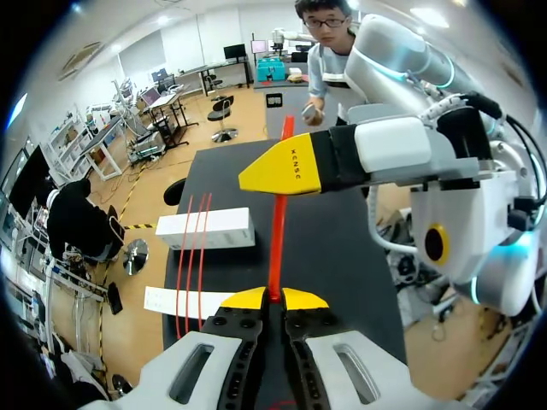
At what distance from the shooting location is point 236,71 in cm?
328.0

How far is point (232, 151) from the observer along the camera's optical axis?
79.0cm

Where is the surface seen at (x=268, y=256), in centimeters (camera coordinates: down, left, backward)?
(12.9, 2.5, -50.0)

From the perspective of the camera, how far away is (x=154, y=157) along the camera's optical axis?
210.4cm

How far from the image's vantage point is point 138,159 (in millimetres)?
2112

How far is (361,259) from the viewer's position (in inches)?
18.85

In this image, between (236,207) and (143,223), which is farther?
(143,223)

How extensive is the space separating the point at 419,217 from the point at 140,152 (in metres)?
3.003

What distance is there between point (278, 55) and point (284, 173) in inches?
155.52

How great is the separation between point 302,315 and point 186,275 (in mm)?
504

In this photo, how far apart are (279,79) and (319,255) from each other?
5.846 feet

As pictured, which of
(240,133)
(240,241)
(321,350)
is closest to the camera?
(321,350)

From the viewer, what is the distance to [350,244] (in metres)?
0.509

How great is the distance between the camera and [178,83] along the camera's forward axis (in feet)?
10.717

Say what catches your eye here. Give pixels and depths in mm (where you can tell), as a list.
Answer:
- white block (209,229): 434 mm
- red tape (275,231)

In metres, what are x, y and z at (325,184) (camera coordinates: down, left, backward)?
(-0.012, -0.020, -0.075)

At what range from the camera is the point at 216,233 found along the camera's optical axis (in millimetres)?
443

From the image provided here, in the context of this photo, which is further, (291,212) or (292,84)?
(292,84)
